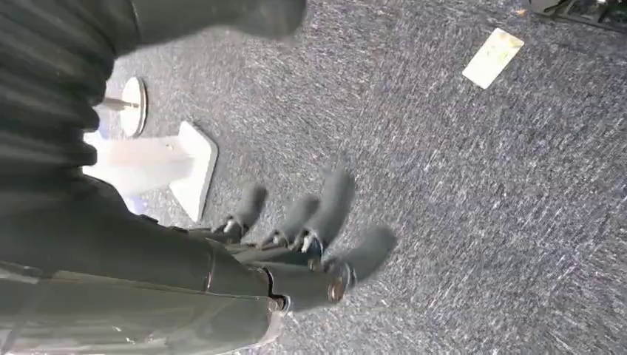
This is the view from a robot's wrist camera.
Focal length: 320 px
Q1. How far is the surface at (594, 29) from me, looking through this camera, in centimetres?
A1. about 46.3 centimetres

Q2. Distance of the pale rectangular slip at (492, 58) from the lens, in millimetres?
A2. about 550 millimetres

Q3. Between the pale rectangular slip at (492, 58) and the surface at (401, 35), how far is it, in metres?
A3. about 0.189 metres

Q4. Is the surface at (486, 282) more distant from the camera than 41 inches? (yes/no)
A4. no

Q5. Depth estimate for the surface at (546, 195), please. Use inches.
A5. about 20.0 inches

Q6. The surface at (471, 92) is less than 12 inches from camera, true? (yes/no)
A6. no

